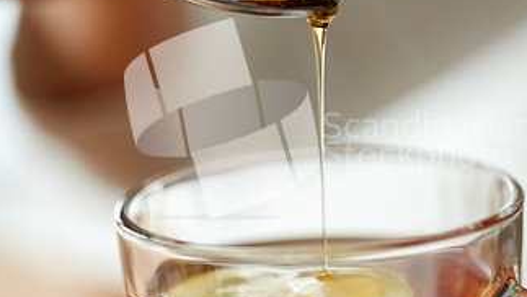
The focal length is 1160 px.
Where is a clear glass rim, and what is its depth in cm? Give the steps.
Position in the image: (317, 252)
Edges: (121, 232), (522, 206)
Span in pixels = √((522 − 121)² + (232 − 206)²) = 402 px
Actual span ≈ 8.4 cm
Depth = focal length × actual span / span in pixels = 1160 × 8.4 / 402 = 24.2 cm
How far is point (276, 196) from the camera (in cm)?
34.0
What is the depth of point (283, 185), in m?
0.338
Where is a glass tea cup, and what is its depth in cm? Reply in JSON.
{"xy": [343, 281], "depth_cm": 25.6}
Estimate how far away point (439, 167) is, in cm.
31.0
